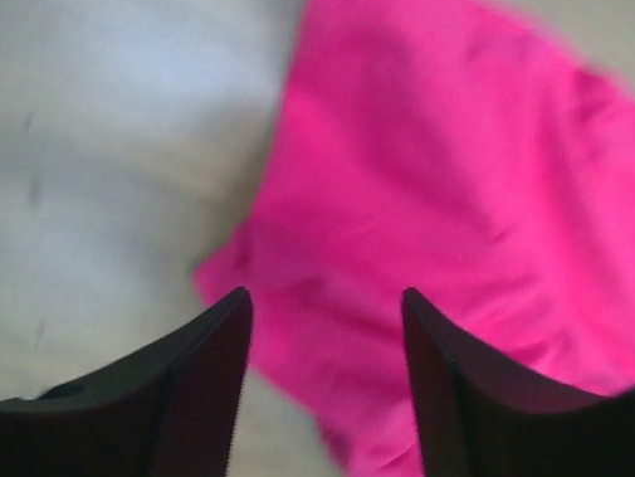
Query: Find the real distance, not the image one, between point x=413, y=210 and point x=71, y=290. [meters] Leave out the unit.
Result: 0.150
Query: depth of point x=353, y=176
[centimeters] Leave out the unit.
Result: 21.6
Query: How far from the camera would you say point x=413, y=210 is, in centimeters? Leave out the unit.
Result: 22.4
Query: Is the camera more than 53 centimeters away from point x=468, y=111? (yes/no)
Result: No
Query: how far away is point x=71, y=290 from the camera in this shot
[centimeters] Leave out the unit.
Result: 20.6
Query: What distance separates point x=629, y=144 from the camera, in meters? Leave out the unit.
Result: 0.238
